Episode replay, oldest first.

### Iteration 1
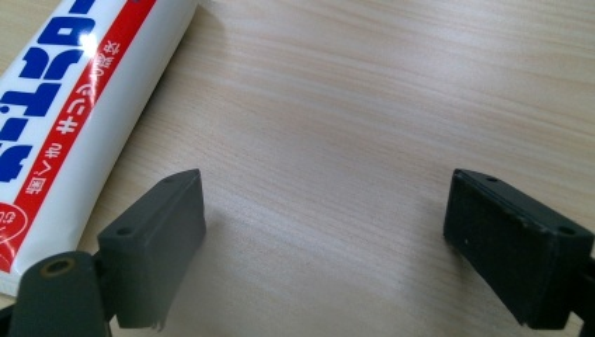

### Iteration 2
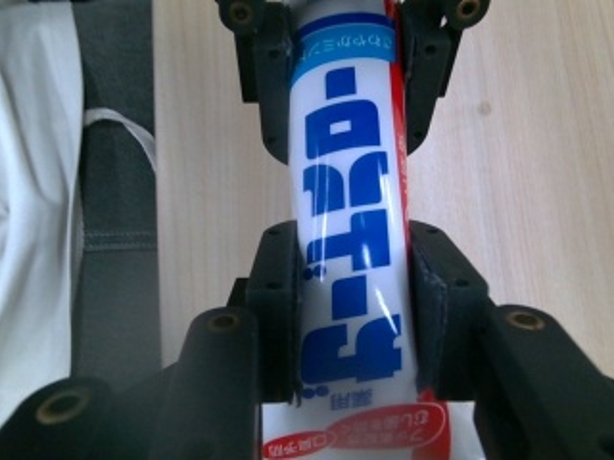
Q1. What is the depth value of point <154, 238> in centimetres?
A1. 24.9

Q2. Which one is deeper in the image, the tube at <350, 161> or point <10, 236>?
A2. point <10, 236>

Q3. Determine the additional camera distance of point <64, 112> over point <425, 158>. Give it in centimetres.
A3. 6.2

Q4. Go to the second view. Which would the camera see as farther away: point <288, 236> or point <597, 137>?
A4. point <597, 137>

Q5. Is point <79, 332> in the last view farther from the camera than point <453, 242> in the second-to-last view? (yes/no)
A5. yes

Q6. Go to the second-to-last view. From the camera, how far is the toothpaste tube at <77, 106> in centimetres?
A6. 9.6

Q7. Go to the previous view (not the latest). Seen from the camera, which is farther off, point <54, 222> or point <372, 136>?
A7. point <372, 136>

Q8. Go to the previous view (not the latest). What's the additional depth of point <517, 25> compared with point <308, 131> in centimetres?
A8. 2.9

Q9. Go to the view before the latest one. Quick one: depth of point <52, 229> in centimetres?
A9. 8.8

